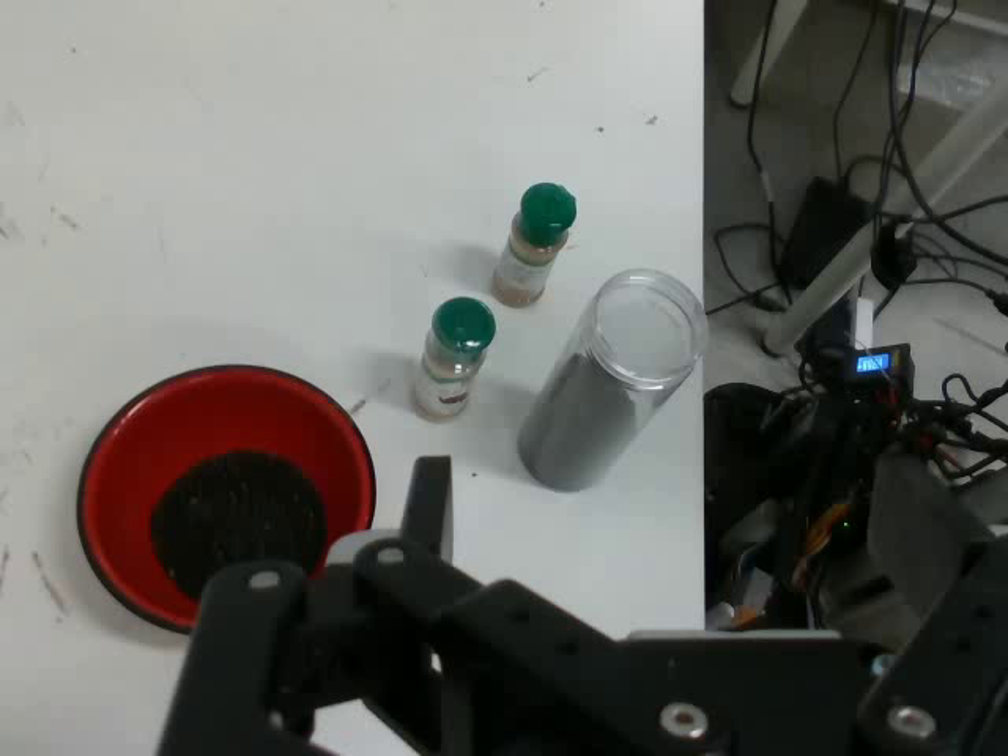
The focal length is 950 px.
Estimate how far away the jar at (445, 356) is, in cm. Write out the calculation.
Physical size ~ 3.5 cm
Endpoints: (423, 349), (479, 368)
Size in the image = sqrt((479 - 423)**2 + (368 - 349)**2) = 59 px
Distance from the camera = focal length * physical size / size in the image = 950 * 3.5 / 59 = 56.4 cm
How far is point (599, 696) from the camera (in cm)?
9.8
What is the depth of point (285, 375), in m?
0.562
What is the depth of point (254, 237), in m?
0.662
